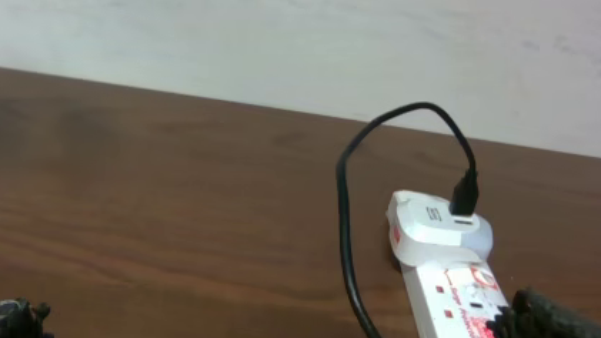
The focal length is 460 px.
Looking through the camera, the point at (x=144, y=213) is about 0.389 m away.
Of the pale wall near (x=236, y=3) and the point at (x=150, y=150), the one sitting further away is the pale wall near (x=236, y=3).
The point at (x=132, y=156) is at a depth of 0.464 m.
The scene depth at the point at (x=62, y=264) is 0.320 m.
Behind the point at (x=467, y=243), at a greater camera distance, sits the point at (x=279, y=166), by 0.140 m.
Seen from the camera, the point at (x=247, y=186) lies at a depth of 0.452 m.
Measured in 3D, the distance from the pale wall near (x=236, y=3) to the point at (x=247, y=186) is 0.240 m.
